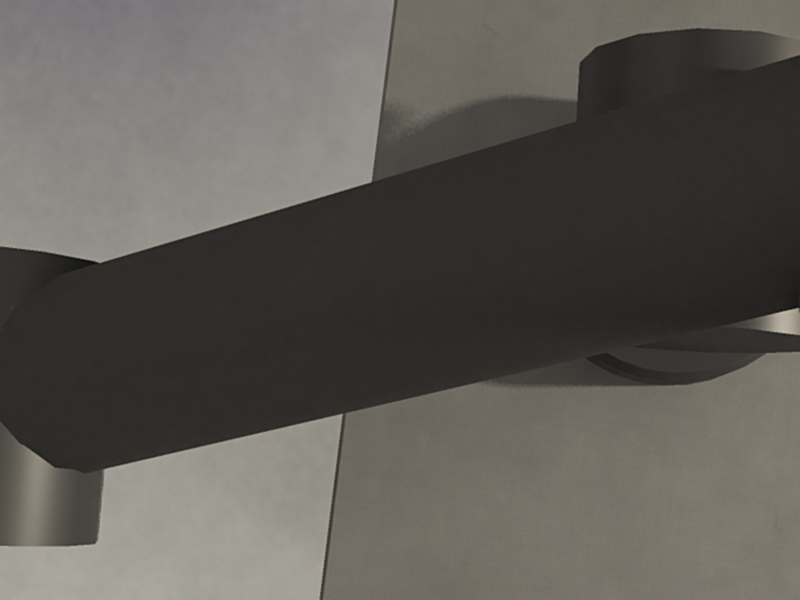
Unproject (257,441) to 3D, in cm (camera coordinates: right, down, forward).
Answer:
(-15.7, 15.6, 150.1)

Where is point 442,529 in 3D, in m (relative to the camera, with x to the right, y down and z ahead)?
(0.020, 0.109, 0.649)

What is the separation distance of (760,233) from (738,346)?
6.20 inches

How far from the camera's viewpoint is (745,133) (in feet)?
1.34

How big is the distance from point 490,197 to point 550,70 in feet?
0.82

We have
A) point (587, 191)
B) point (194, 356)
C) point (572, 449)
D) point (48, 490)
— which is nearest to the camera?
point (587, 191)

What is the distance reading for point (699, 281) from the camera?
42.1 centimetres

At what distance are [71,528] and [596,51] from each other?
278 millimetres

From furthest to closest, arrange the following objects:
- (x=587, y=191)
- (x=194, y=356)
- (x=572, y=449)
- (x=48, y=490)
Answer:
(x=572, y=449)
(x=48, y=490)
(x=194, y=356)
(x=587, y=191)

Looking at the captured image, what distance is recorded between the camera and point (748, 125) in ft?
1.35

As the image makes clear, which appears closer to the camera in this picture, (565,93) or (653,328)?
(653,328)

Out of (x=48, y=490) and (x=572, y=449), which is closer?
(x=48, y=490)

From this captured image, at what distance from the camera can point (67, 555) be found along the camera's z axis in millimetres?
1500

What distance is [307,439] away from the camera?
1498 millimetres

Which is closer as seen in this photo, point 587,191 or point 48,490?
point 587,191

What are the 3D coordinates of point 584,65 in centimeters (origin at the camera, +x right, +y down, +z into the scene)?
(7.5, -9.5, 55.3)

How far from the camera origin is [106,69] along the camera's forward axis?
1.57 metres

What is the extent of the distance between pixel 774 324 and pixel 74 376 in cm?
25.6

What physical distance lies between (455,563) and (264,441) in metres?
0.87

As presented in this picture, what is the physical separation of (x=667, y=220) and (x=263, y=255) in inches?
5.55

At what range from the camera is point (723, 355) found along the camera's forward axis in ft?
2.02

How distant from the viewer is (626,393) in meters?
0.65

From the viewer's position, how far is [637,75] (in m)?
0.52
